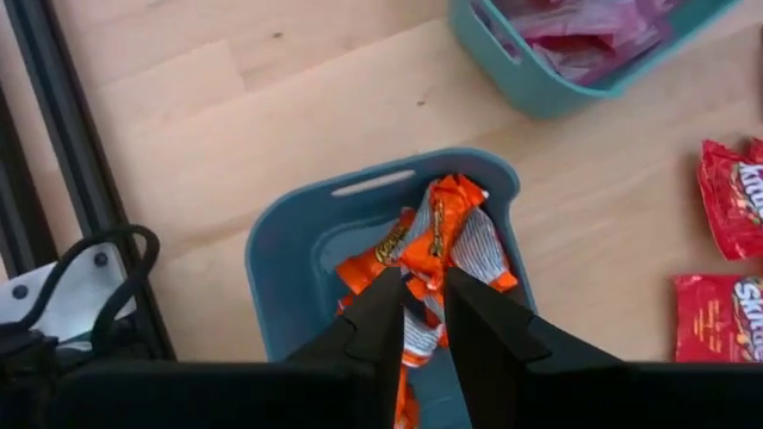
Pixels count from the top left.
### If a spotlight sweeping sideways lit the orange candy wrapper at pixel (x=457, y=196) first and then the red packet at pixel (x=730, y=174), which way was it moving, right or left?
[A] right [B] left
[A] right

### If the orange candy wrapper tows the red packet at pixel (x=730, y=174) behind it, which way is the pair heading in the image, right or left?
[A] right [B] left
[B] left

